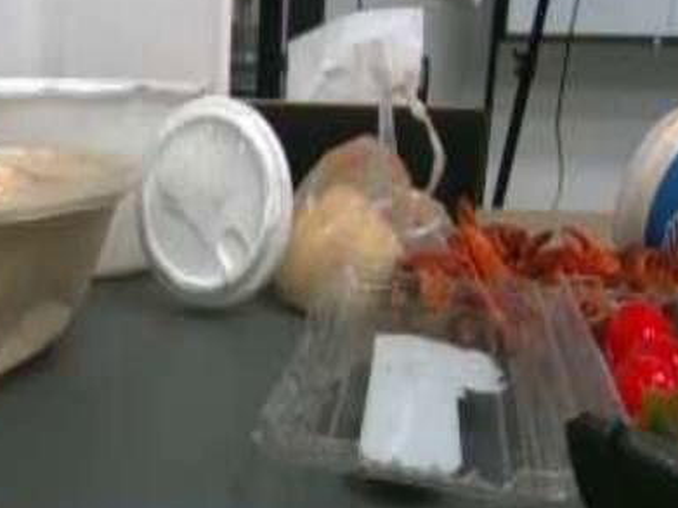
> Tell me how far into the scene the spot at 612,28 sits, measured from the camera. In millimetres, please. A rough figure will do. Number only.
2656
> dist the spot at 158,453 to the spot at 177,103? In millimetres, please. A rough figure will do. Number only.
246
> Seen from the camera, which is farther off, the spot at 633,6 or the spot at 158,453?
spot at 633,6
> what is distance between the spot at 612,28 and the spot at 493,474
In millimetres, please. A rough figure will do. Number only.
2532
> Tell me the distance from the camera to the spot at 52,32. In millimetres, please. A rough figure will do. Number only.
771
> Between the spot at 633,6 and the spot at 474,73, what's the distance? In millimetres, please. A rough figure will do. Number only.
435
> Work out how far the spot at 177,103 is from the camera's viewpoint. In millimetres, please. A rough figure will do. Number only.
502
> How much distance separates the camera from the spot at 474,73? In millimetres, please. A rough figure will do. Number only.
2816
